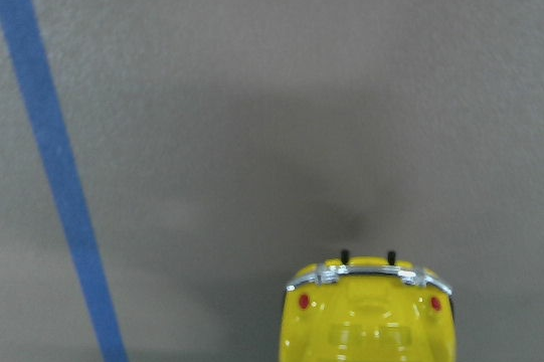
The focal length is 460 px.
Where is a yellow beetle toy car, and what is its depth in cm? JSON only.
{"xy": [367, 320], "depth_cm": 10.5}
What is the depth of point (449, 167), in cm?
14.1
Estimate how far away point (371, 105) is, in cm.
13.1
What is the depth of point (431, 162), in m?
0.141
